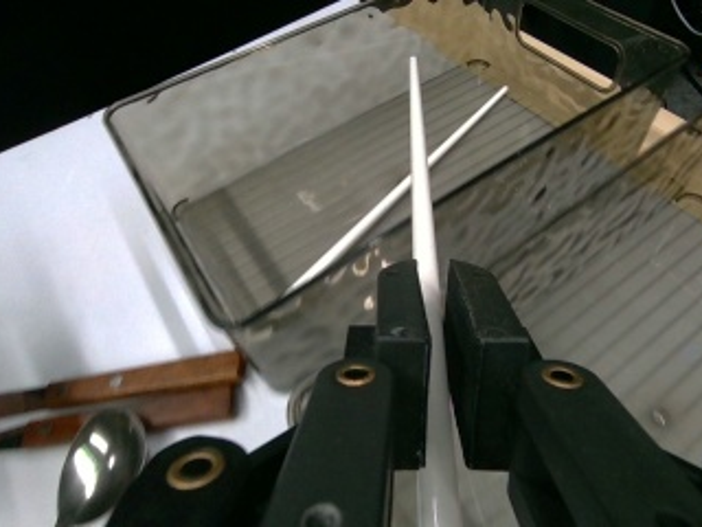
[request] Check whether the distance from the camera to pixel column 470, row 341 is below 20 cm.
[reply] yes
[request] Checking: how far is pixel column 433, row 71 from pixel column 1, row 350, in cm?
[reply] roughly 32.2 cm
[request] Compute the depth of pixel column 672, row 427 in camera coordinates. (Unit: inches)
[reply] roughly 7.8 in
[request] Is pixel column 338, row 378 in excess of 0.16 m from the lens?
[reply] no
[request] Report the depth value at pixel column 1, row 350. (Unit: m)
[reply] roughly 0.269 m
